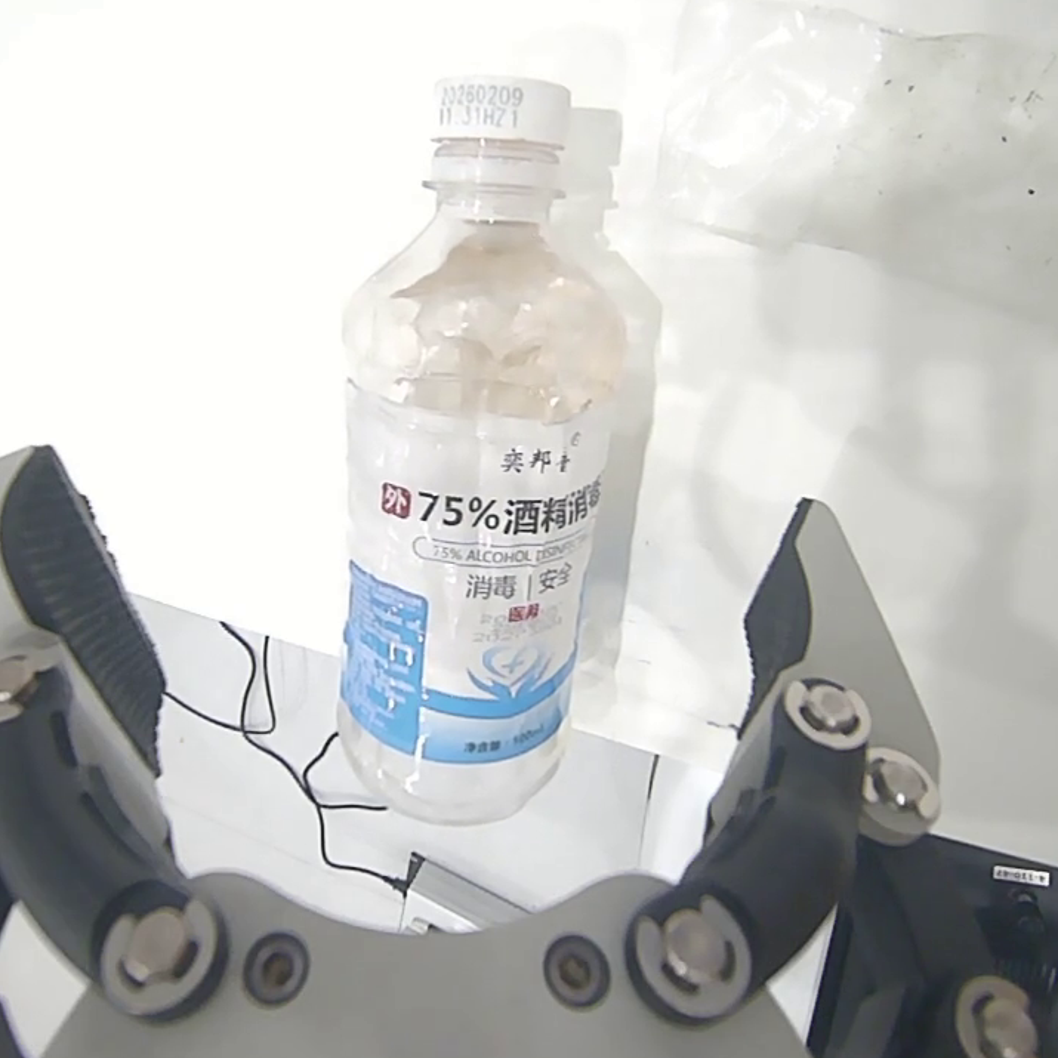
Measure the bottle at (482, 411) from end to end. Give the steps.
Physical size ≈ 17.6 cm
Edges: (478, 822), (486, 79)
Size in pixels = √((486 - 478)² + (822 - 79)²) = 743 px
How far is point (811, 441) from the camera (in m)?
0.172
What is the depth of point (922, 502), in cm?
16.7
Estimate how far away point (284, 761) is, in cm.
126.3
